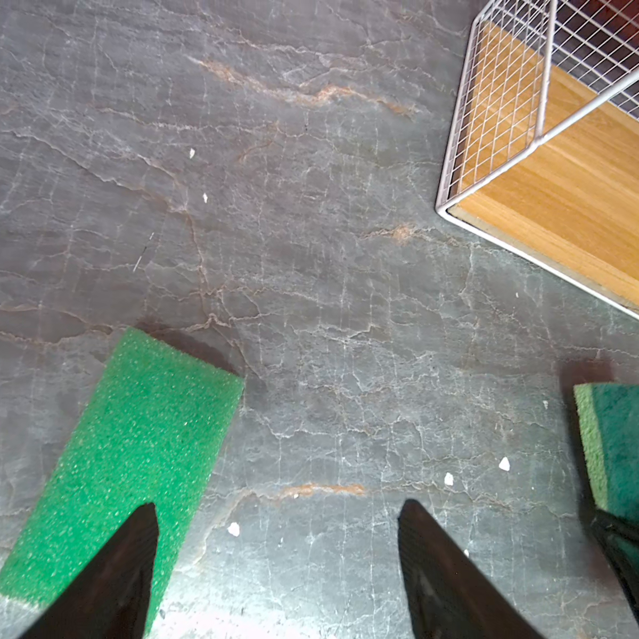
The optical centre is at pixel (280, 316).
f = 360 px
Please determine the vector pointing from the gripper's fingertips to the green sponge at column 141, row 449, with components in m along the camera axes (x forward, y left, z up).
(0.079, 0.065, -0.009)
